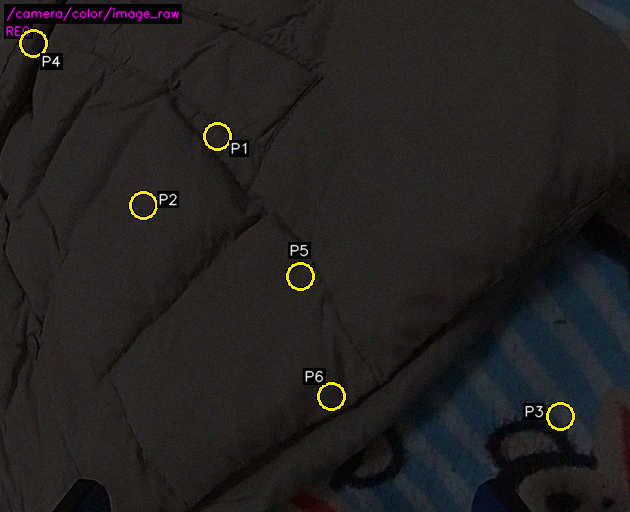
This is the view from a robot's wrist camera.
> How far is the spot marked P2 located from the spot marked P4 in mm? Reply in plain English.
Approximately 200 mm.
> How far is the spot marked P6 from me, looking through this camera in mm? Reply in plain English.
Roughly 137 mm from the viewpoint.
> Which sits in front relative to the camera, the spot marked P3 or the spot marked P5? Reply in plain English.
That's the spot marked P3.
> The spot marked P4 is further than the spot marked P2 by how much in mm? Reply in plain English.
76 mm farther.
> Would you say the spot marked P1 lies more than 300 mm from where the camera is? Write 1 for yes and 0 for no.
0
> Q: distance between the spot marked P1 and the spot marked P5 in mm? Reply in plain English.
The distance is about 68 mm.
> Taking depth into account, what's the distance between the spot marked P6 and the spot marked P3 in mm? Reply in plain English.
My estimate is 73 mm.
